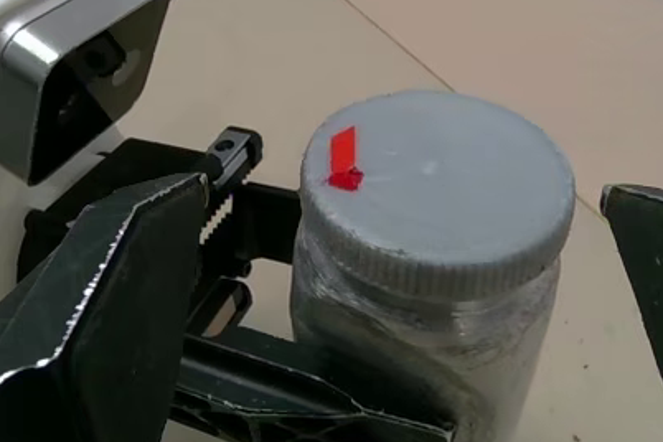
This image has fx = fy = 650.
For a person standing where the camera is and facing the same way, which hand, left or right, is nearer to the round grey lid? right
To tow the round grey lid closer to the centre of the photo, which side of it should the rope be tied to, right or left? left
